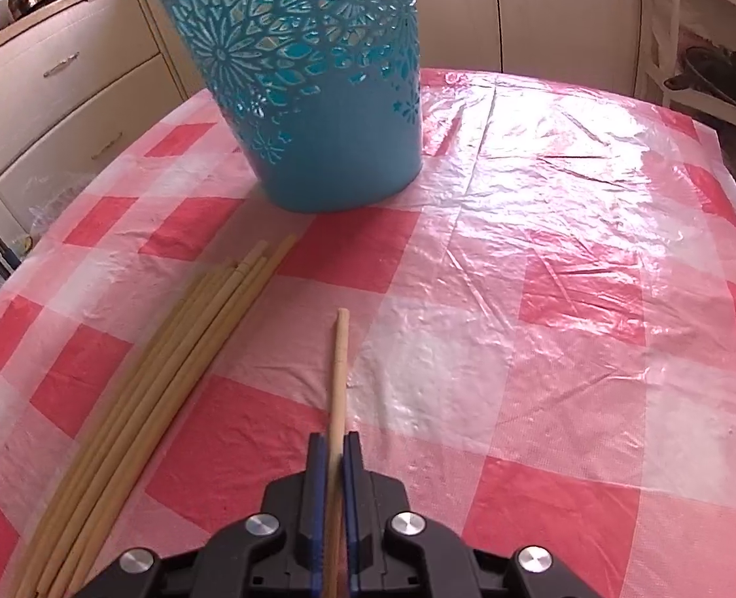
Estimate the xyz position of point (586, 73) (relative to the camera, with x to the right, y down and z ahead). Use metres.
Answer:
(0.576, -0.605, 0.819)

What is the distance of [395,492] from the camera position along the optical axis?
3.56 inches

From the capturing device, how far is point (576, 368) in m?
0.130

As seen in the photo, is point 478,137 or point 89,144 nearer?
point 478,137

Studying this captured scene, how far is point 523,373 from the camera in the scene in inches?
5.23

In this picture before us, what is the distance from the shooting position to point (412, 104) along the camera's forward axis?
187mm

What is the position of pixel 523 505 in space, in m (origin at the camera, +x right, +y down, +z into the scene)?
(0.048, 0.060, 0.102)

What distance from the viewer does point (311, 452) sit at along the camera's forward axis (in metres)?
0.106

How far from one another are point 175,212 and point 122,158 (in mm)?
159

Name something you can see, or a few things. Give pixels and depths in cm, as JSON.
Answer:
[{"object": "basket", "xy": [297, 61], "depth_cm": 14.2}, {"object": "single chopstick", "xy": [340, 369], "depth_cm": 14.5}]

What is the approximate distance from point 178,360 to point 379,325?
8.7 cm

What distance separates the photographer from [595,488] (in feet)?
0.329

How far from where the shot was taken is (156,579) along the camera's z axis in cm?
5.4

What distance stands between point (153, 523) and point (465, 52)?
1.150m

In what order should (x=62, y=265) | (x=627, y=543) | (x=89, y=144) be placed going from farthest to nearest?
1. (x=89, y=144)
2. (x=62, y=265)
3. (x=627, y=543)

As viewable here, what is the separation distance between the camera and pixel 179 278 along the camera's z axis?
0.650ft

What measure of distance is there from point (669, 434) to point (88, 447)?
23.1 cm

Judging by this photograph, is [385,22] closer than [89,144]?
Yes
